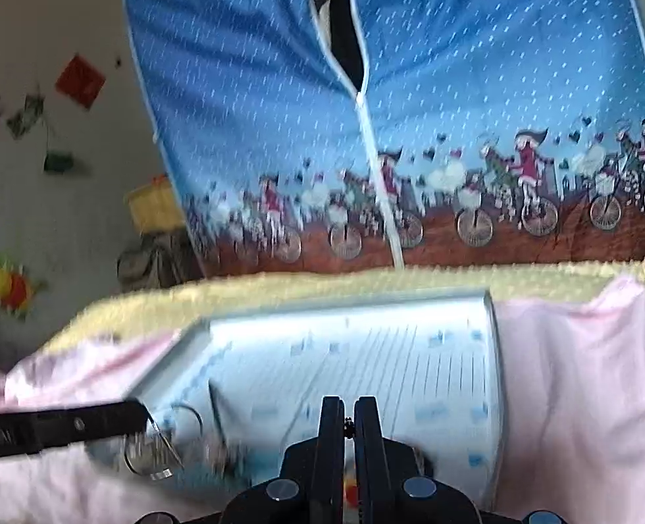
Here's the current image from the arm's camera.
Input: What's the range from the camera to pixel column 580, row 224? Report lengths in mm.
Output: 867 mm.
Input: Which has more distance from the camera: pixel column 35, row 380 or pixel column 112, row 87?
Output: Pixel column 112, row 87, it's more distant.
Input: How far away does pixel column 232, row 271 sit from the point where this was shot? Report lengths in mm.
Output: Roughly 1386 mm from the viewpoint.
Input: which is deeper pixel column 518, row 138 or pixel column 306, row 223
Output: Pixel column 306, row 223, by depth.
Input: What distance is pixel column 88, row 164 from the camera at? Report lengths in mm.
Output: Its depth is about 2230 mm.
